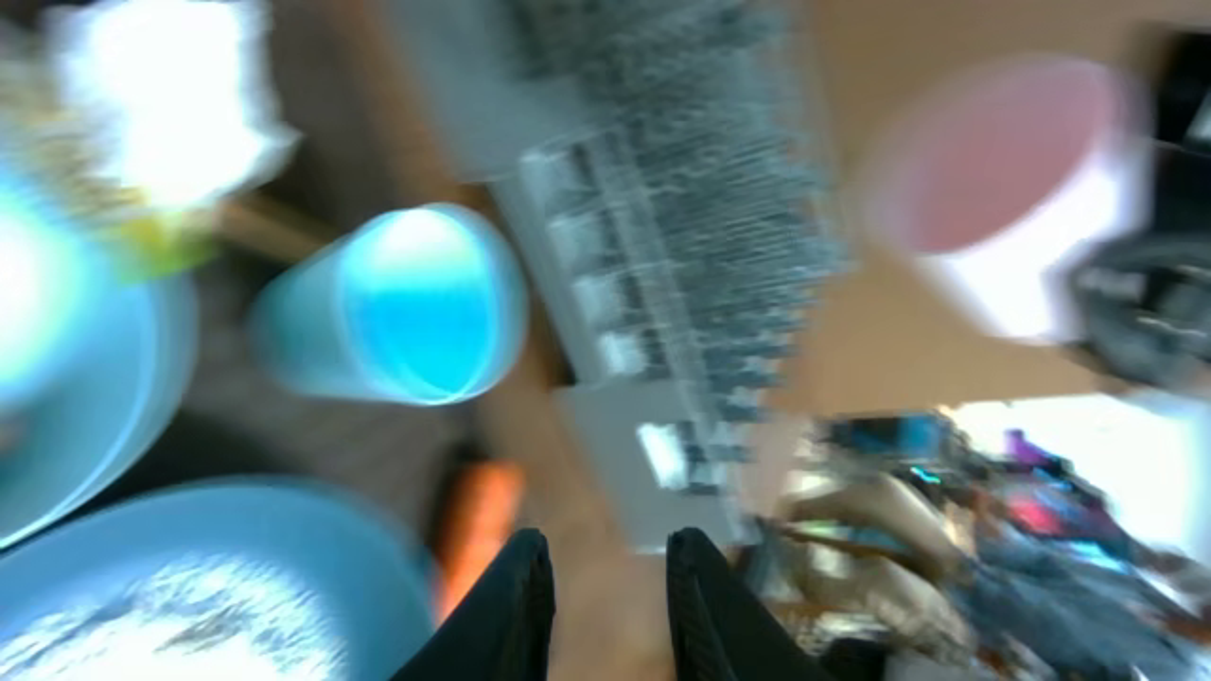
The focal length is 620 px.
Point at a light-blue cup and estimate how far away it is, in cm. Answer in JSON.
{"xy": [388, 324], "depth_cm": 28.6}
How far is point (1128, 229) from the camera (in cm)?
21.9
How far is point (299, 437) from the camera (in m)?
0.274
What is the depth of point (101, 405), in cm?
18.8
